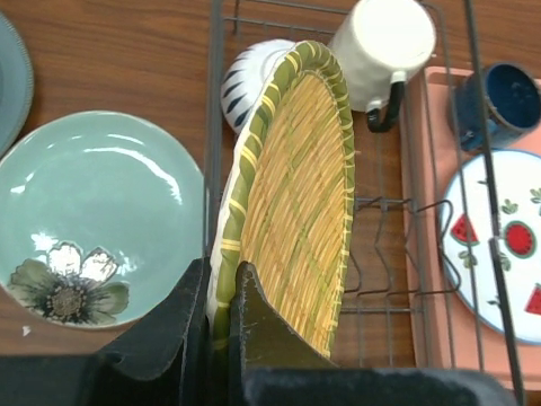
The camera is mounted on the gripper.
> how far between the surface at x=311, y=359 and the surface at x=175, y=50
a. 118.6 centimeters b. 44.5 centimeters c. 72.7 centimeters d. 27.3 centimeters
b
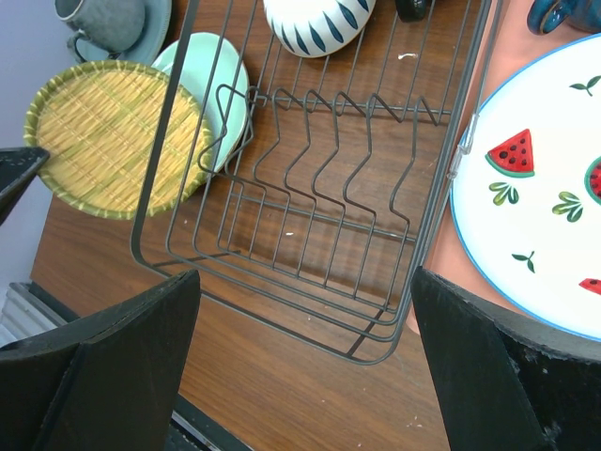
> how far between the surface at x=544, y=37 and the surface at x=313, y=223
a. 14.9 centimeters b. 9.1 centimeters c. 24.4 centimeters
c
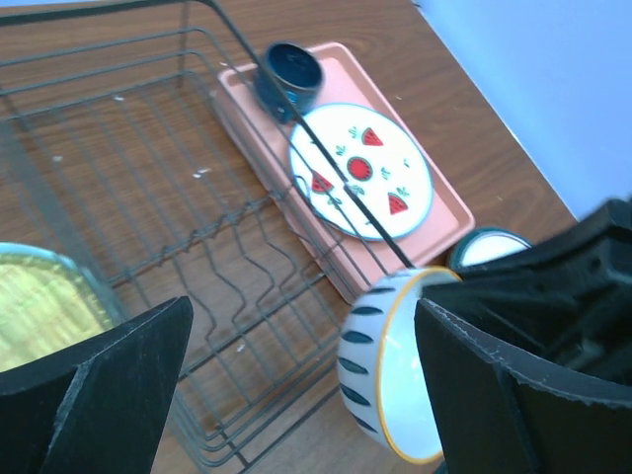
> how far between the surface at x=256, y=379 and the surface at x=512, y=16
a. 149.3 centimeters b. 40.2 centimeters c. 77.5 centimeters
c
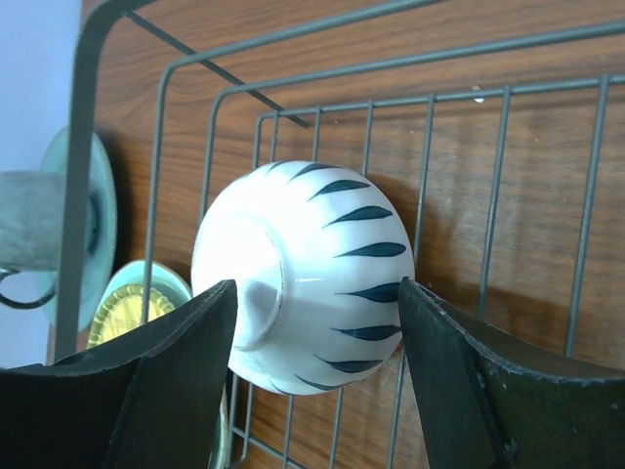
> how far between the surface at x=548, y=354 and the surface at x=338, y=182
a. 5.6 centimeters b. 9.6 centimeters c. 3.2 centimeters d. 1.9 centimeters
b
